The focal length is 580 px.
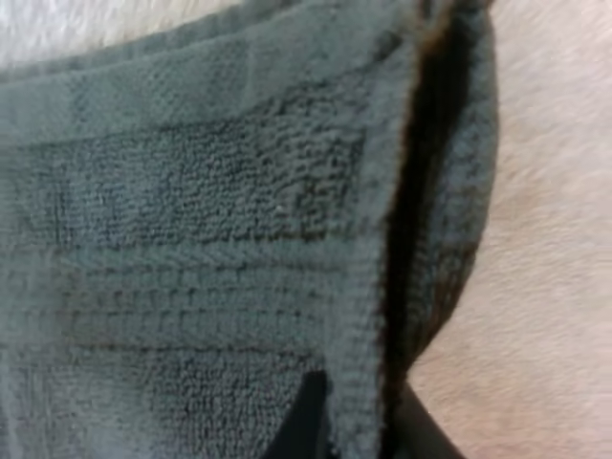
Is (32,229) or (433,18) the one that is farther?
(32,229)

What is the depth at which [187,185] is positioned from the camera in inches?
5.71

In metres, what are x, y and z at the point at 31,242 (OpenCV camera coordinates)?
(-0.079, 0.001, 0.164)

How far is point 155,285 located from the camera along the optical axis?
0.152 m

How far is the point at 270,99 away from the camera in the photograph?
0.134 metres

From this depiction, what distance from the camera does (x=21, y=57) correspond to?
0.553 feet

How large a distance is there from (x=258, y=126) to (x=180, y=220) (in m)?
0.032

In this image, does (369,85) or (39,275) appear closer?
(369,85)

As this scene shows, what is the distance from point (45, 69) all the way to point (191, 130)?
0.052 meters

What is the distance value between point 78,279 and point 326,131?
0.083 metres

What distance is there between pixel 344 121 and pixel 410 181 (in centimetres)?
1.9

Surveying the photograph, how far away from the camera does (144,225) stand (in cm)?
15.1

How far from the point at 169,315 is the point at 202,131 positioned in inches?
1.91

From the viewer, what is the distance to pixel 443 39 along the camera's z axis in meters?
0.122

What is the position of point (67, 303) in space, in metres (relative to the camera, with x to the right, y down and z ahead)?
(-0.069, 0.018, 0.165)

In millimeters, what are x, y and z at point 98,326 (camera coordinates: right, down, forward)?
(-60, 24, 163)

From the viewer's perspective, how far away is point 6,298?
0.170 metres

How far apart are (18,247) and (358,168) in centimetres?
10.2

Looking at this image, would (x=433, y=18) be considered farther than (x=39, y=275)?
No

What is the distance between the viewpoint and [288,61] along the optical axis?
0.132 meters

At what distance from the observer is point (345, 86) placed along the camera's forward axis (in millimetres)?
127
